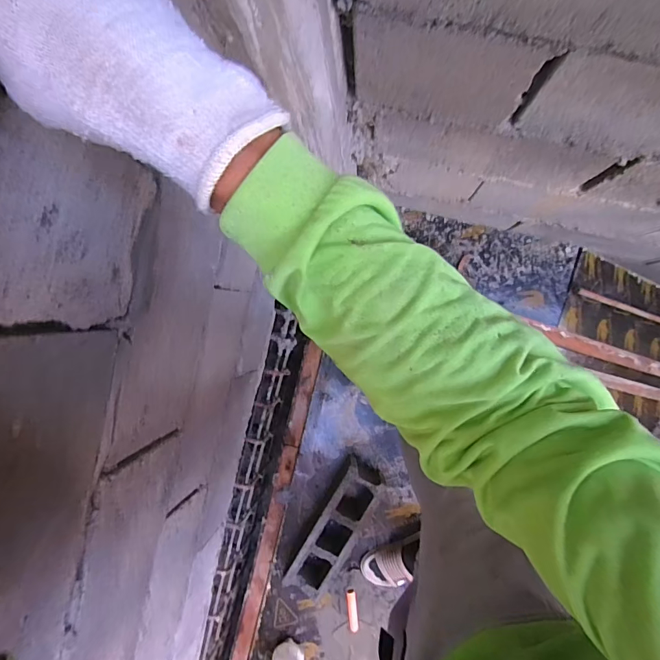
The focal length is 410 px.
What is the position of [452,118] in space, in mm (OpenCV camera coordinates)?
(193, -332, 643)

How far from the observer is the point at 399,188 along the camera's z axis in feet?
3.394

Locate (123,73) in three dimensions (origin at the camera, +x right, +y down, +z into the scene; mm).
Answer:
(-84, -105, 167)

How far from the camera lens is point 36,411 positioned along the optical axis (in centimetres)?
35.4

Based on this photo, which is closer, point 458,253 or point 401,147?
point 401,147

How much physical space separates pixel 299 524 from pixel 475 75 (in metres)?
1.190

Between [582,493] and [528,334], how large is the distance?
8.0 centimetres

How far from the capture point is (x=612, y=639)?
158mm

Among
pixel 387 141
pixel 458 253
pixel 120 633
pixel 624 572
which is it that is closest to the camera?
pixel 624 572

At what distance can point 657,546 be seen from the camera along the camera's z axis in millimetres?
150

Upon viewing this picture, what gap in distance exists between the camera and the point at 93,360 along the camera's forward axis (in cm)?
41.4

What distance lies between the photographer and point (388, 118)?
69.1 cm

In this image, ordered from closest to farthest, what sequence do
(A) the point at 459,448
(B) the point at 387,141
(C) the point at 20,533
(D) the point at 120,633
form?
(A) the point at 459,448, (C) the point at 20,533, (D) the point at 120,633, (B) the point at 387,141

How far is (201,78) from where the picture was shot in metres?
0.179

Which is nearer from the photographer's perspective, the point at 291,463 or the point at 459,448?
the point at 459,448

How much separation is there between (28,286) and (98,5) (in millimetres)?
231

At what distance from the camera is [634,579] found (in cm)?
15.2

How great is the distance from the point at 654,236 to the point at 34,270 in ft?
3.926

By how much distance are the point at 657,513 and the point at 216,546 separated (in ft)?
3.499

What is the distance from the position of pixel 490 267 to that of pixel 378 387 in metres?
1.053

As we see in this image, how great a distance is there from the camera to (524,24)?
1.378 ft

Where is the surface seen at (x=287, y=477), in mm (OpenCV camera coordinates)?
(-128, 444, 1233)

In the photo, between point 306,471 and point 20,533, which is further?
point 306,471
